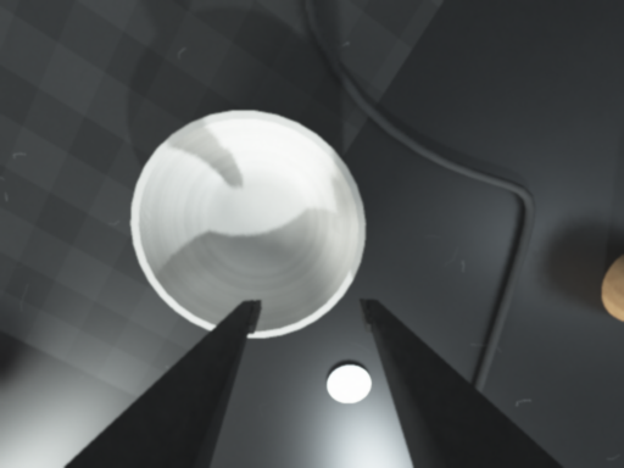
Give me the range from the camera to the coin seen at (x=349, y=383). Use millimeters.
188 mm

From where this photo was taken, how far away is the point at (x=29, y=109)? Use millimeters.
150 mm

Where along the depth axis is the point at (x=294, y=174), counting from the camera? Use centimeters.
15.4 cm

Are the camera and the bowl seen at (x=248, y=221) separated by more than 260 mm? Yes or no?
no

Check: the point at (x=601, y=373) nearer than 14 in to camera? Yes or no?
yes

